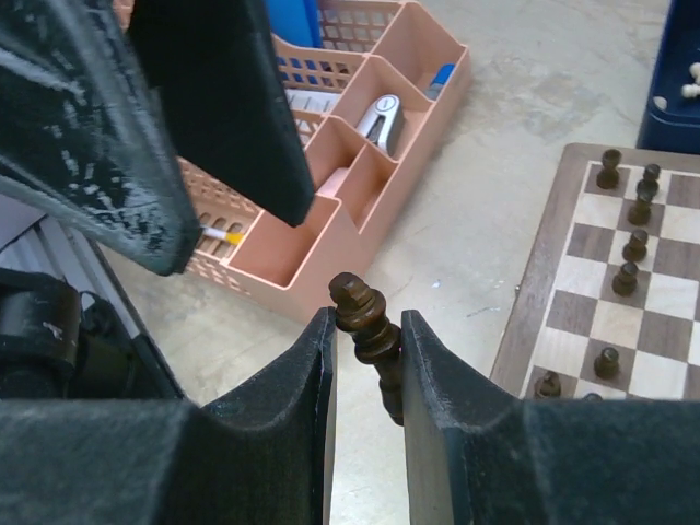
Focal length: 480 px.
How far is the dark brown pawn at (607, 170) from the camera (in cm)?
38.6
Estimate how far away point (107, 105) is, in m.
0.079
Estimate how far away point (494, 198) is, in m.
0.435
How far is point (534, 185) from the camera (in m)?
0.430
